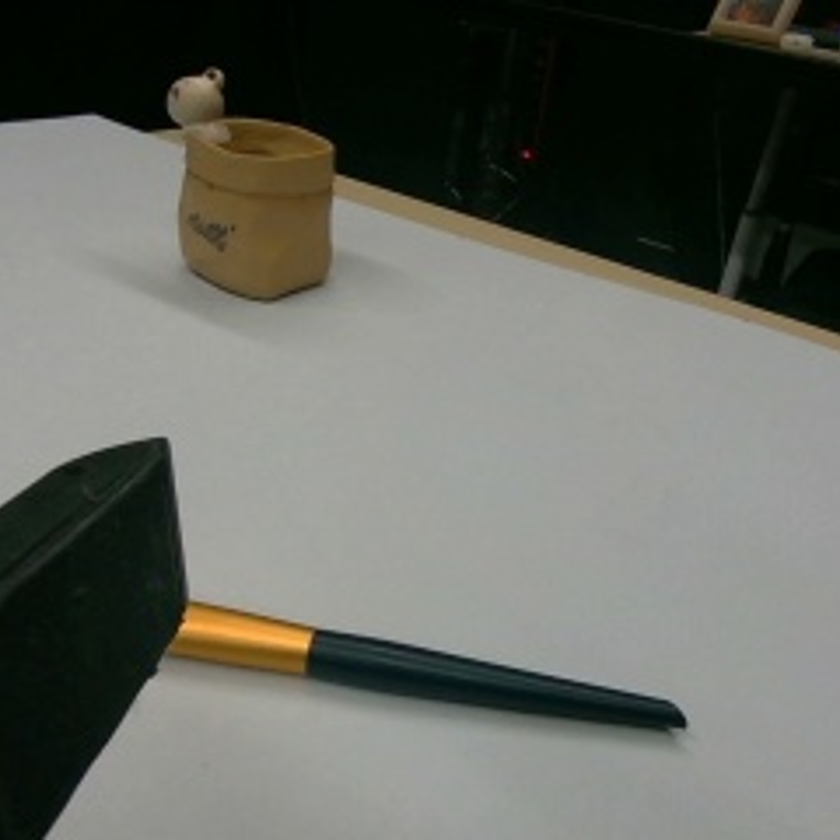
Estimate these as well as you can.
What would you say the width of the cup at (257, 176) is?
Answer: 7.9 centimeters
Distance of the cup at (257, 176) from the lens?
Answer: 36.8 centimeters
